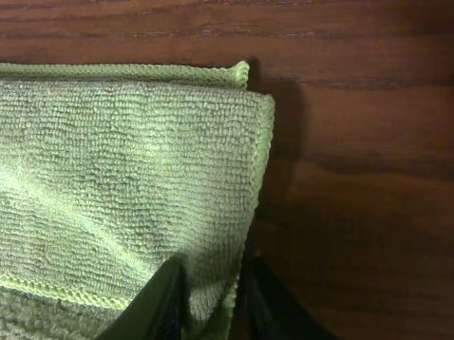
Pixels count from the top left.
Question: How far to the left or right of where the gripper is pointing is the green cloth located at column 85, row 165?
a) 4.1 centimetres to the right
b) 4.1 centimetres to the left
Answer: b)

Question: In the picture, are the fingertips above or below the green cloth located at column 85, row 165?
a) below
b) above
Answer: a)

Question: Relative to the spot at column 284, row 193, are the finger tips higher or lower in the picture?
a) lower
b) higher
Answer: a)

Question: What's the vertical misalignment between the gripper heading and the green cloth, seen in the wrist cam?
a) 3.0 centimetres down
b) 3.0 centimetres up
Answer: b)

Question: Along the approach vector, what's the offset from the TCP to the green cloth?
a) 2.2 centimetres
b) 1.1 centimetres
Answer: a)

